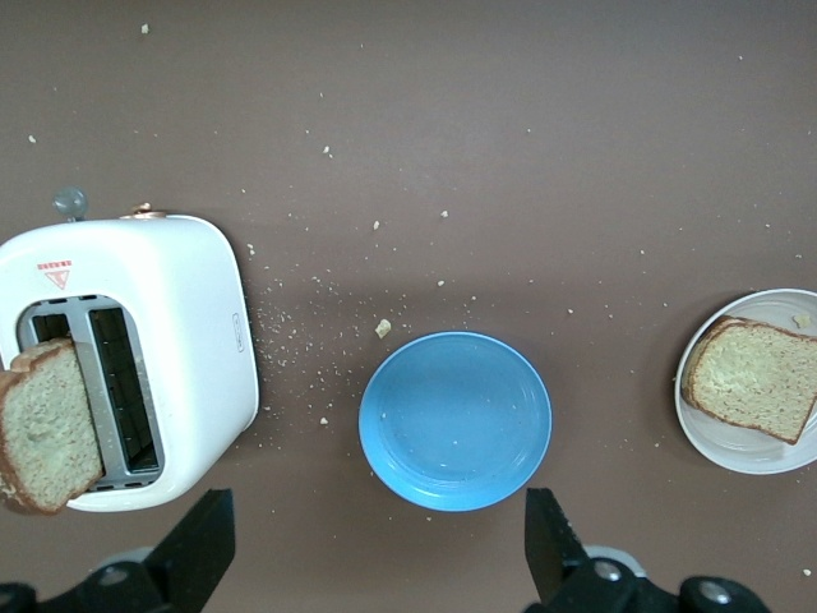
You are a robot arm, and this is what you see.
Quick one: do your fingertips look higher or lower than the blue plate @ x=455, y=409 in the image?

In the image, the fingertips appear lower than the blue plate @ x=455, y=409.

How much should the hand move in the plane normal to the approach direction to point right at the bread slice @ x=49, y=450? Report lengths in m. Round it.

The gripper should go 0.23 m left and 0.05 m down.

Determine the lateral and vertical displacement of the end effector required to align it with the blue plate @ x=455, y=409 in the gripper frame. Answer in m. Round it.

The alignment correction needed for the blue plate @ x=455, y=409 in the gripper frame is 0.05 m right and 0.07 m down.

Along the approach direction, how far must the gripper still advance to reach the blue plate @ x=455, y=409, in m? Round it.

That'd be 0.36 m.

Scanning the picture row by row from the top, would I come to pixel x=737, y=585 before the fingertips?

No.

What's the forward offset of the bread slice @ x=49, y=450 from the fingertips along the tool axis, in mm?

Roughly 162 mm ahead of the tips.

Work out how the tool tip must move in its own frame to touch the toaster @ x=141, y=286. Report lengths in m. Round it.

In gripper coordinates, the offset from the fingertips to the toaster @ x=141, y=286 is 0.18 m left, 0.06 m up and 0.19 m forward.

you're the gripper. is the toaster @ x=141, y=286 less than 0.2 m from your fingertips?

No.

